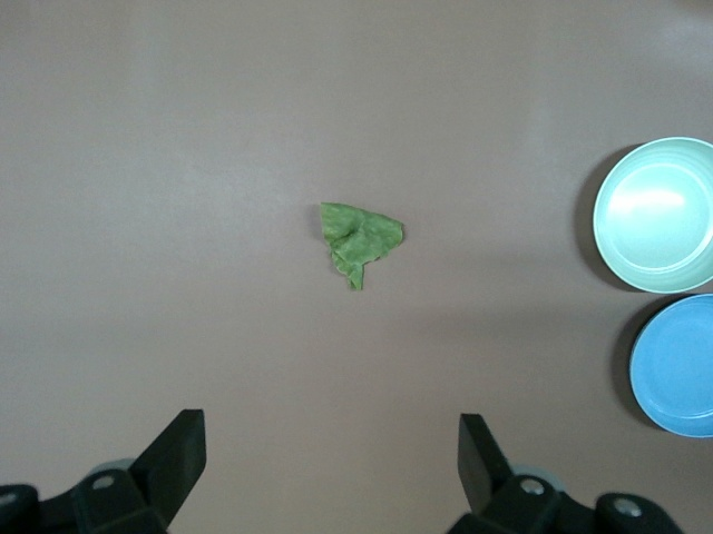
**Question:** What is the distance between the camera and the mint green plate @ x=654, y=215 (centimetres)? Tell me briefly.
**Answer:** Along the camera's viewing axis, the mint green plate @ x=654, y=215 is 55.8cm out.

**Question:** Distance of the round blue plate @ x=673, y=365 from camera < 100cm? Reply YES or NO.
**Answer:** YES

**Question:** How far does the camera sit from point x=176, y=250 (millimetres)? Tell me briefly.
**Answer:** The range from the camera to point x=176, y=250 is 581mm.

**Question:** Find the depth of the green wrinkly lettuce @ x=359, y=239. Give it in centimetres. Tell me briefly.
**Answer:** The distance from the camera to the green wrinkly lettuce @ x=359, y=239 is 56.5cm.

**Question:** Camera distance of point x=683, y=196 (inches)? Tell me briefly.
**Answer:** Point x=683, y=196 is at a depth of 21.9in.

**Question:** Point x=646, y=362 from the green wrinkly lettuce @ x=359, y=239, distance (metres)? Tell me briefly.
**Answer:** The green wrinkly lettuce @ x=359, y=239 lies at a distance from point x=646, y=362 of about 0.424m.

